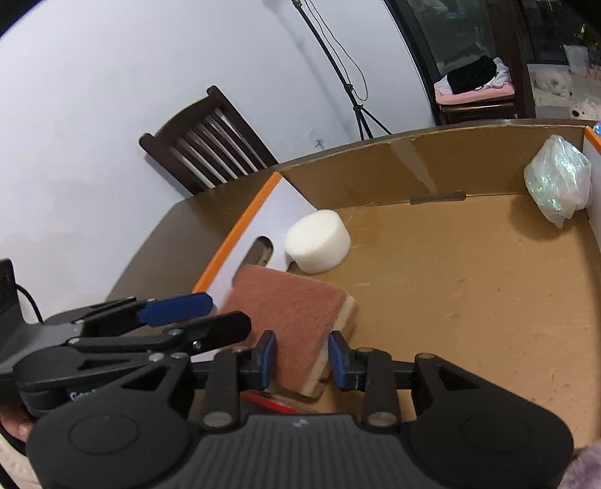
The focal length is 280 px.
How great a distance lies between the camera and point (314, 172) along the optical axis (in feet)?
0.934

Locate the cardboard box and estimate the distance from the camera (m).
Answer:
(470, 282), 0.176 m

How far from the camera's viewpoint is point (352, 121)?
1.583 meters

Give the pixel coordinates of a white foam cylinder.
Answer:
[319, 241]

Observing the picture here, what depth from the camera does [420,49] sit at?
1.072m

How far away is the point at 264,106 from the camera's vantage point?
109.4 cm

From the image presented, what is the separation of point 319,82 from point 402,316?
1.707 meters

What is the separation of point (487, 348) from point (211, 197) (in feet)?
1.977

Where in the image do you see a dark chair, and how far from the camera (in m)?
[206, 139], 0.812 m

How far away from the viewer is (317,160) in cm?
27.2

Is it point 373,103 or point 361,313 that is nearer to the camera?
point 361,313

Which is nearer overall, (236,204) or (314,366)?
(314,366)

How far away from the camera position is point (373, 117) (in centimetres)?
138.9

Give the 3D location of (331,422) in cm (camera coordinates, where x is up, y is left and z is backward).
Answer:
(-3.4, -0.7, -5.8)

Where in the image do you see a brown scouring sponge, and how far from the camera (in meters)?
[289,309], 0.188 meters

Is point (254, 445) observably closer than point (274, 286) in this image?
Yes

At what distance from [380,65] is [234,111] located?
0.924 m

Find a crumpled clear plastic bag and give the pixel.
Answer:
[560,177]

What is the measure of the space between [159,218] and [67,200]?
11.64 inches

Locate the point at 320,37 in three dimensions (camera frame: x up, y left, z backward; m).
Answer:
(1.187, -0.094, -1.035)

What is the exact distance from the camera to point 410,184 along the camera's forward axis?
0.806 ft

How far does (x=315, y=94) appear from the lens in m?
1.401
